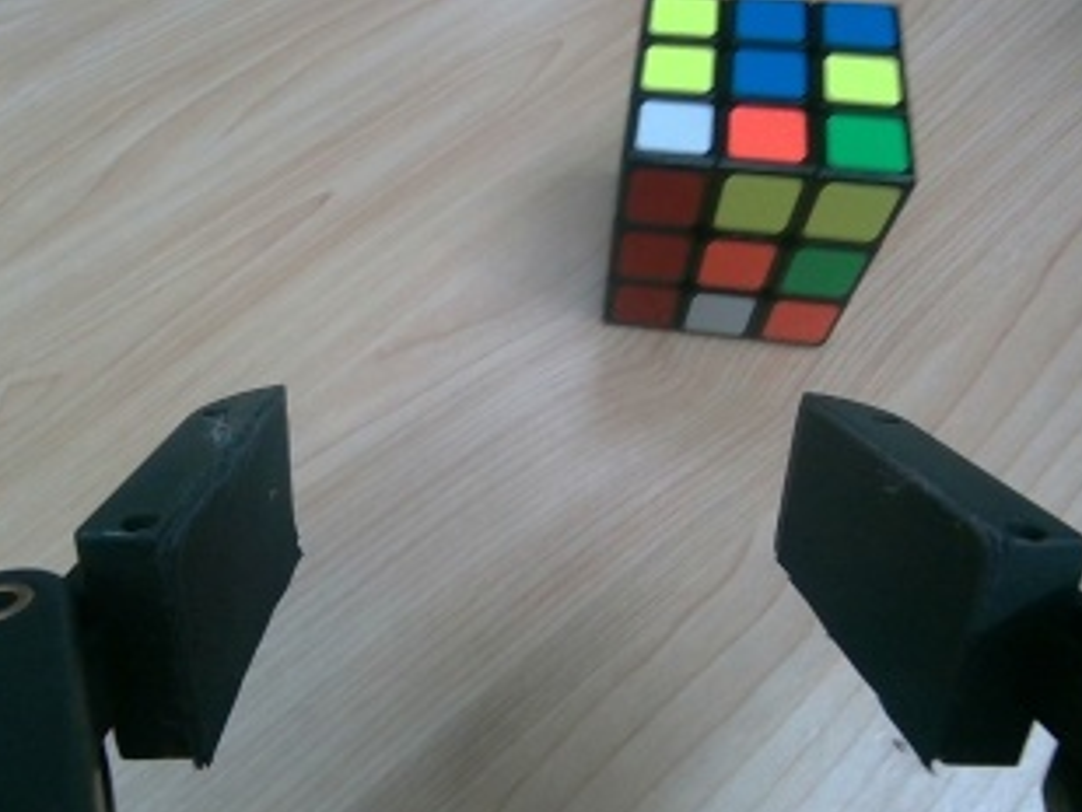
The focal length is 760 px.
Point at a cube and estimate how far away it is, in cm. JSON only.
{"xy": [765, 180], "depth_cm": 14.8}
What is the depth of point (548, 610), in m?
0.16
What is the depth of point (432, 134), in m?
0.24
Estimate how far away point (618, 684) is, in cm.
15.6
